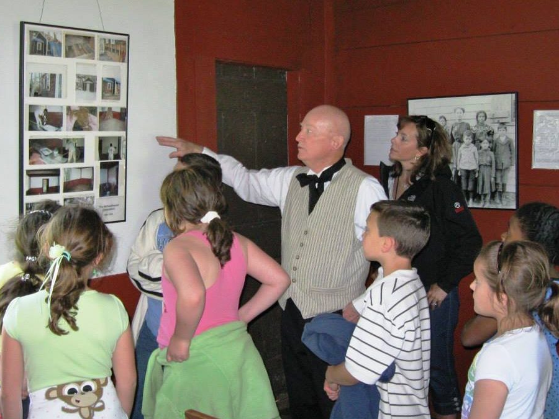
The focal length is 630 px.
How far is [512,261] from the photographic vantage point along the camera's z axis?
1.79 meters

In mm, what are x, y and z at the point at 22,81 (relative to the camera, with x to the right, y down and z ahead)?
(-995, -498, 2457)

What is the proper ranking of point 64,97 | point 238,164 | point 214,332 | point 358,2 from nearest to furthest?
point 214,332 → point 64,97 → point 238,164 → point 358,2

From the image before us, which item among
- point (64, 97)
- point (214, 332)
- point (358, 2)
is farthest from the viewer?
point (358, 2)

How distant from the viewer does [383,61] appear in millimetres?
3847

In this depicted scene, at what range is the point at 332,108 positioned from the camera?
2.97 m

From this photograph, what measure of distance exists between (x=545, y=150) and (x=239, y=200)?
5.46 feet

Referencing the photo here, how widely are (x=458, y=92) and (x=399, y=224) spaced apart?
66.2 inches

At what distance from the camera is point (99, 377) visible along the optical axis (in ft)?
6.14

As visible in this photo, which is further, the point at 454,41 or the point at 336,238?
the point at 454,41

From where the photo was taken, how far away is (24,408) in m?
2.12

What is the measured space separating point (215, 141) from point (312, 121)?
24.7 inches

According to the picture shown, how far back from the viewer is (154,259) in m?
2.64

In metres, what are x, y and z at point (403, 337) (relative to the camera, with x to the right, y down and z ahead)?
(0.40, 0.41, 2.04)

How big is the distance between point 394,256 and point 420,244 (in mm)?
98

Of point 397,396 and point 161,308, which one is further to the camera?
point 161,308

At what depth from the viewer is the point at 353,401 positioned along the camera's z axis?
2187 mm

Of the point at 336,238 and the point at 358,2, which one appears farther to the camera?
the point at 358,2

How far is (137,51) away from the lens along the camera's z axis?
290cm

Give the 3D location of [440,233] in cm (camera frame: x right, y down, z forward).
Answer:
(77, 12, 305)

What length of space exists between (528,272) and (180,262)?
101 cm

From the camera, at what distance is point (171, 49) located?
10.0ft

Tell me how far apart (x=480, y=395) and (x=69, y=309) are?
3.84ft
